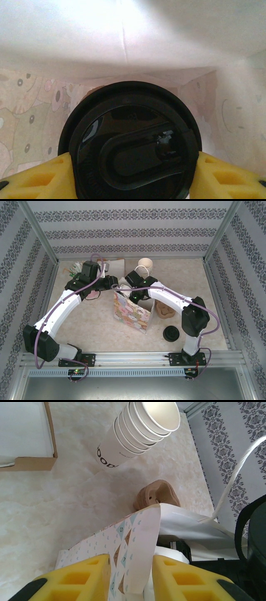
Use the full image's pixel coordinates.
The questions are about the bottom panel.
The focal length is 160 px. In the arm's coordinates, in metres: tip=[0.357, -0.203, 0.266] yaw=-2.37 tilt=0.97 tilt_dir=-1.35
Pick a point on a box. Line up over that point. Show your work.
Box: at (27, 442)
Going straight down, the gripper lands at: (44, 558)
Offset right in the picture ≈ -0.065 m
Offset up in the picture ≈ 0.179 m
Picture right, in the arm's axes = (cos(yaw), sin(yaw)) = (cos(-2.37), sin(-2.37)) = (-0.717, -0.697)
Picture up, in the arm's axes = (-sin(yaw), cos(yaw)) = (0.697, -0.717)
Move = offset right × picture right + offset up × picture up = -0.065 × (-0.717, -0.697) + 0.179 × (0.697, -0.717) = (0.171, -0.083) m
New position = tip + move = (0.357, -0.203) + (0.171, -0.083) = (0.528, -0.286) m
Distance to move = √(0.171² + (-0.083)²) = 0.190 m
Lined up to begin with (within 0.02 m)? 0.190 ≥ 0.02, so no
